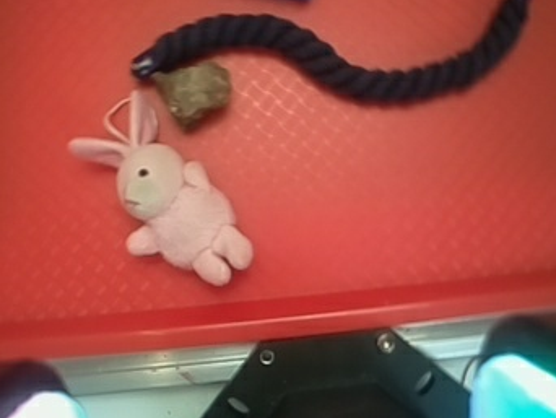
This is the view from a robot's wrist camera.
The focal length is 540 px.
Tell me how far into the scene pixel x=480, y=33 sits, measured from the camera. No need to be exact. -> Roughly 29 cm.
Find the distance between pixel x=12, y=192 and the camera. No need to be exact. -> Roughly 28 cm.
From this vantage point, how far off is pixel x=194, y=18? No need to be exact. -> Pixel x=194, y=18 sits about 29 cm away.
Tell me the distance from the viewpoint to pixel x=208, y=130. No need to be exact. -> Depth: 28 cm.
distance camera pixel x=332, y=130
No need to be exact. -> Somewhere near 28 cm.
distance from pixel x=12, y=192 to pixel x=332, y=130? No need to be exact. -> They're about 17 cm apart.
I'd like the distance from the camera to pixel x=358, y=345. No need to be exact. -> I'd estimate 27 cm.
